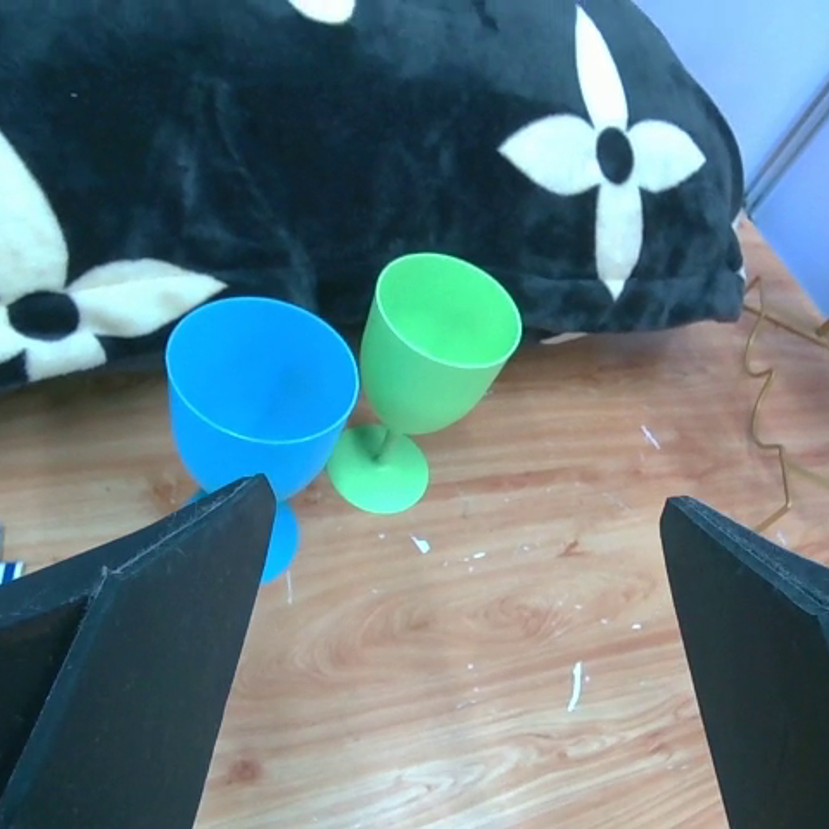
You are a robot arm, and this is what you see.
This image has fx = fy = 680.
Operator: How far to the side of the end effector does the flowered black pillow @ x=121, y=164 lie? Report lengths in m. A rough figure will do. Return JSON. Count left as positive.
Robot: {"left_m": 0.18}
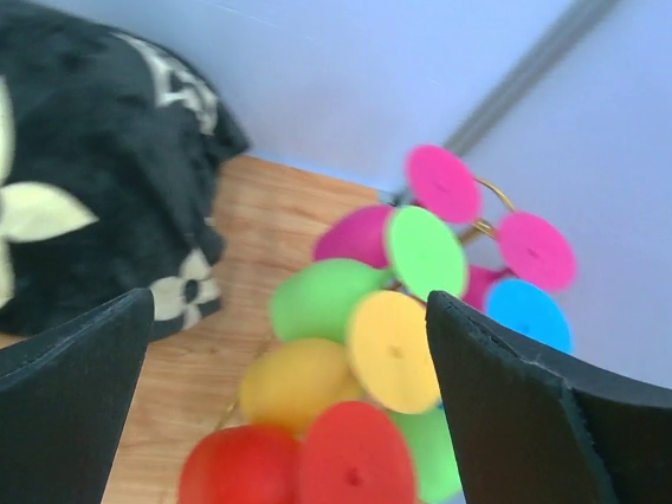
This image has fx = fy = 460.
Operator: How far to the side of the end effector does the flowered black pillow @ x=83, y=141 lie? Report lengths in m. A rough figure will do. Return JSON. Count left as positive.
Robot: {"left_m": 0.19}
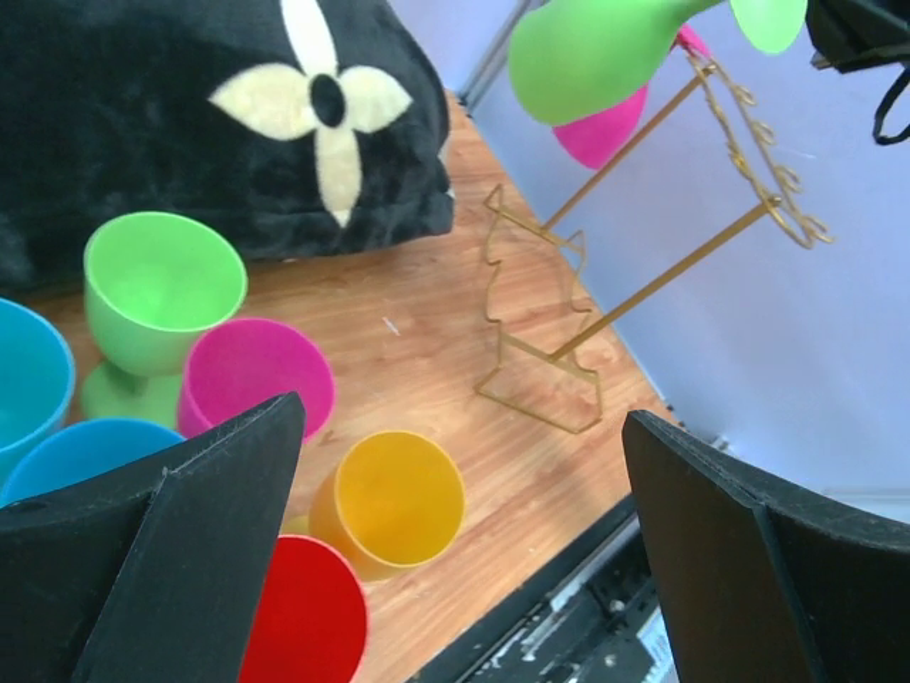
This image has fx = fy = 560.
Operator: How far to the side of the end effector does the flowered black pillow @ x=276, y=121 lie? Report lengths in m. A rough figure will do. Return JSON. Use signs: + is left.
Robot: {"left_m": 0.14}
